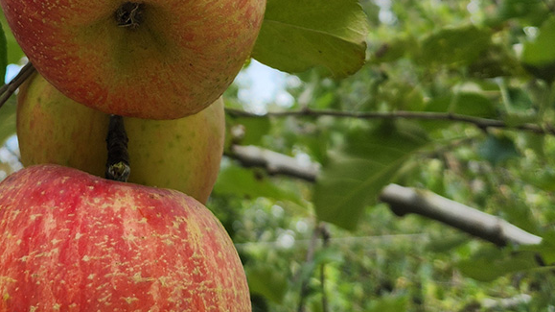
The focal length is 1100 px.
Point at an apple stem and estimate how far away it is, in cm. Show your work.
Pixel: (117, 151)
Endpoints: (116, 115), (120, 182)
Apparent size = √((120 − 116)² + (182 − 115)²) = 67 px
True size ≈ 1.9 cm
Distance = focal length × true size / apparent size = 1100 × 1.9 / 67 = 31.2 cm
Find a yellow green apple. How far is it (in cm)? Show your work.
Pixel: (147, 140)
Endpoints: (16, 119), (219, 159)
Apparent size = √((219 − 16)² + (159 − 119)²) = 207 px
True size ≈ 6.2 cm
Distance = focal length × true size / apparent size = 1100 × 6.2 / 207 = 32.9 cm
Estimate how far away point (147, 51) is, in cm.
28.4
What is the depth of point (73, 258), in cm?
26.6
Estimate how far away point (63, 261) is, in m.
0.27
